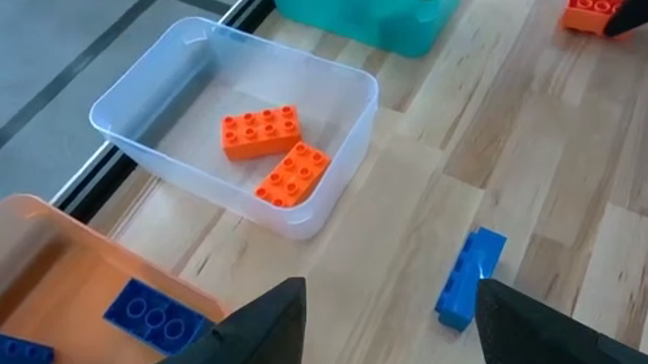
<question>Is it wrong to say that the blue block at (143, 312) sits right of the blue brick at (477, 260) from the camera's point of view?</question>
<answer>Yes</answer>
<question>Imagine arms parked at each side of the frame. Which arm, right or left, would need to stretch less to reach the blue brick at (477, 260)?</question>
<answer>Right</answer>
<question>If grasping right here misses the blue block at (143, 312), should the retry be further to the left or right in the camera view?</question>
<answer>Left</answer>
